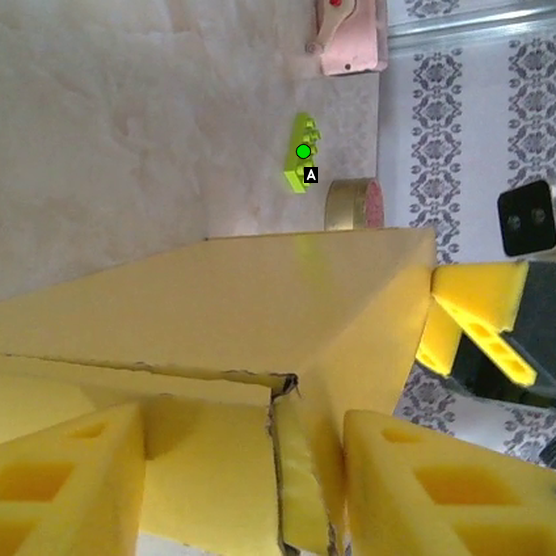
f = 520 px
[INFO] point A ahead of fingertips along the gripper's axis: 353 mm.
